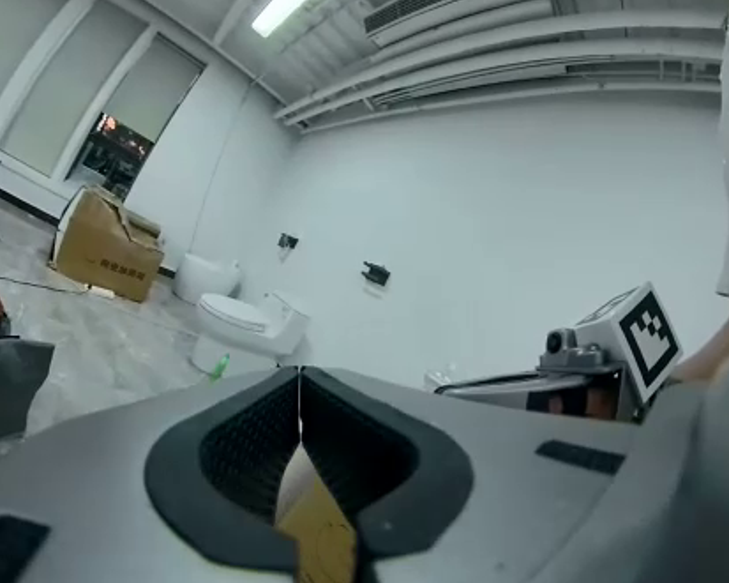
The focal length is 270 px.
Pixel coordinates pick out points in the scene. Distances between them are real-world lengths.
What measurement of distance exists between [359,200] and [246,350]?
1.444 metres

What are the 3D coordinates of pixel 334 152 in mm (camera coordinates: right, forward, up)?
(-271, 2563, 1455)

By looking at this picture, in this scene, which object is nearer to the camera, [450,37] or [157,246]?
[450,37]

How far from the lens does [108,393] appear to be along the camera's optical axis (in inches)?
31.32

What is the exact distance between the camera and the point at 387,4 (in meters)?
1.278

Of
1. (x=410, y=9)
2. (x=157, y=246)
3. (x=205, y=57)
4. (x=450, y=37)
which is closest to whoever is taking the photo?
(x=410, y=9)

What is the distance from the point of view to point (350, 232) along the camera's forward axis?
2.069 m

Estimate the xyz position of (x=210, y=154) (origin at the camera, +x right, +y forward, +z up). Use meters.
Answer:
(-1.750, 2.481, 1.580)

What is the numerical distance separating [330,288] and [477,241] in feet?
3.477

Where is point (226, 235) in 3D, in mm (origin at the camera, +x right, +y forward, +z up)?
(-1675, 2921, 655)

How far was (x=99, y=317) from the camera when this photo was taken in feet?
3.723

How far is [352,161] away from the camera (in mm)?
2345

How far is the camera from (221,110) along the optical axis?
238.1 cm

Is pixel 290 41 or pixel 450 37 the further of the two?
pixel 290 41

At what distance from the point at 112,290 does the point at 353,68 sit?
9.599ft

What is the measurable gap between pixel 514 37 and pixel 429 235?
133.9cm

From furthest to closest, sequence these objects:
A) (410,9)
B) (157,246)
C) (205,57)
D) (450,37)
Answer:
(205,57), (157,246), (450,37), (410,9)

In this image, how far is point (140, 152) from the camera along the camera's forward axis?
1992 mm

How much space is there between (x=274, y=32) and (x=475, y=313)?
2.985 metres

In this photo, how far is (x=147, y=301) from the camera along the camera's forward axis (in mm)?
1753

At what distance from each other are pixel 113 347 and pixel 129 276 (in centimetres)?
74.9

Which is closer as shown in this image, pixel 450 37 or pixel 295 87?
pixel 450 37

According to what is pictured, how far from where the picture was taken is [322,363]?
183.4 cm
